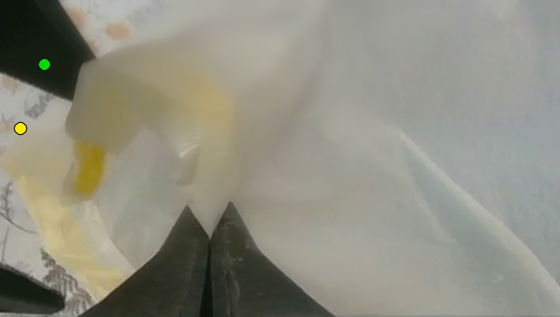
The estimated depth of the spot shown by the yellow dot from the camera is 47.9 centimetres.
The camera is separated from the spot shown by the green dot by 16.3 centimetres.
